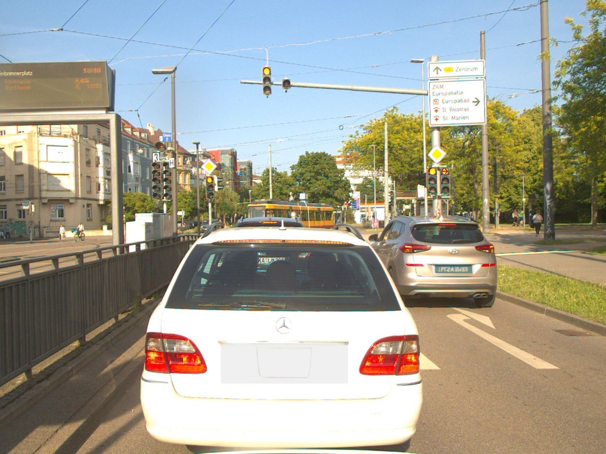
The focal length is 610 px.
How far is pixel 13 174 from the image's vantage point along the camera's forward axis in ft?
242

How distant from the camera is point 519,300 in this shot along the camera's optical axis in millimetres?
11839

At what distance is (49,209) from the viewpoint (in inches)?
2751

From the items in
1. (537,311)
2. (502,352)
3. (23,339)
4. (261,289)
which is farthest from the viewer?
(537,311)

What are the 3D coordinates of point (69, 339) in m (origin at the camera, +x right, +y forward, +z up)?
(-2.28, 5.92, -1.05)

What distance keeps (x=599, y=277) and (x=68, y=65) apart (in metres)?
11.8

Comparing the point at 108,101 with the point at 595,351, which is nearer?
the point at 595,351

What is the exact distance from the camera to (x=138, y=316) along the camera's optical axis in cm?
844

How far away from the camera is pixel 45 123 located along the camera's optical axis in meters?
8.37

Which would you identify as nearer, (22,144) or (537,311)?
(537,311)

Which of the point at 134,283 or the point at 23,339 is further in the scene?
the point at 134,283

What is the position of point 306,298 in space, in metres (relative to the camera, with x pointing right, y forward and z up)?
(0.02, 3.44, -0.39)

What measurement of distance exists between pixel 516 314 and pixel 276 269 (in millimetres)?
7866

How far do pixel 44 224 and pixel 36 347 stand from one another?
73.7m

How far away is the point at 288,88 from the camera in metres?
18.9

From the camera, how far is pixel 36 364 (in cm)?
505

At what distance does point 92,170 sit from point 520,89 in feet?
205

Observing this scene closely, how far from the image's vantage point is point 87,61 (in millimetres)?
8149

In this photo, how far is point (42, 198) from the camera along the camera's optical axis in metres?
71.9

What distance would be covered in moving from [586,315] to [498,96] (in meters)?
44.8

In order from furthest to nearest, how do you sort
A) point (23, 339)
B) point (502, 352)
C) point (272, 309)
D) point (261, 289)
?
point (502, 352) > point (23, 339) > point (261, 289) > point (272, 309)

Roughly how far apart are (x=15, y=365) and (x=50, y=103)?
4771mm

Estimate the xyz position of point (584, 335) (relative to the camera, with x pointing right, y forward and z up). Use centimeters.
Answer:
(395, 873, -146)
